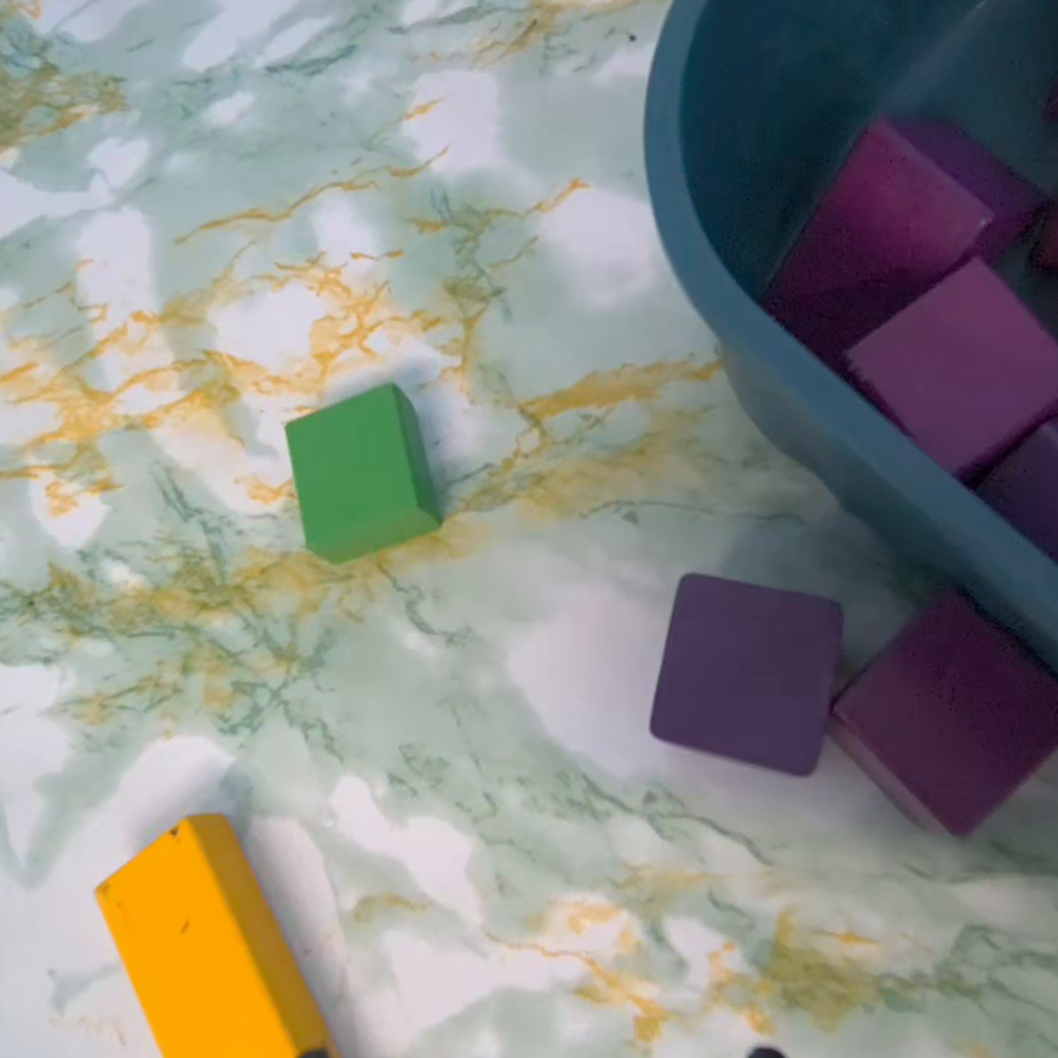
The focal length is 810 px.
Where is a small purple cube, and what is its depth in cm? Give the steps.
Position in the image: (748, 672)
Endpoints: (664, 655), (834, 691)
Span in the image = sqrt((834 - 664)**2 + (691 - 655)**2) = 174 px
Real span ~ 3.0 cm
Distance = focal length * real span / span in the image = 810 * 3.0 / 174 = 14.0 cm
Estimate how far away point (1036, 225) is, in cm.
17.0
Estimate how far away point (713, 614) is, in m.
0.152
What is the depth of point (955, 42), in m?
0.179
